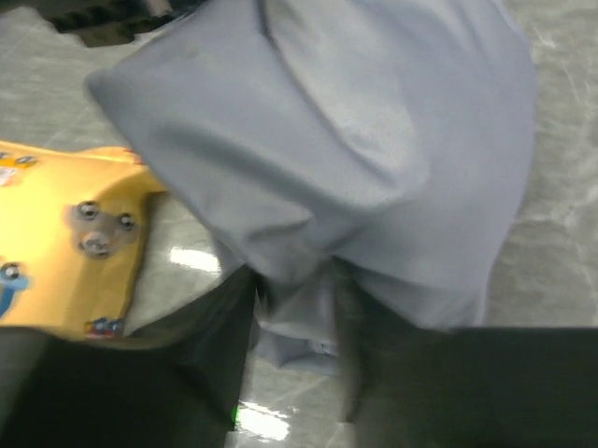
### i need the depth for the surface at (164, 217)
(in m)
0.464 metres.

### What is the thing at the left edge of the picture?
A yellow panel with metal bolts

### For this photo, is the point located at (355, 141) or the surface at (519, 14) closer to the camera?
The point located at (355, 141).

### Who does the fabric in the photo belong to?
The photo gives no sign of who owns the fabric, so I can't tell.

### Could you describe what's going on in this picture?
A piece of plain grey cloth hangs in loose folds near the dark, blurry jaws of a gripper. Behind it is a shiny grey floor with pale marble-like veins and bright reflections. A yellow part fitted with bolts is on the left, and something dark pokes in at the top.

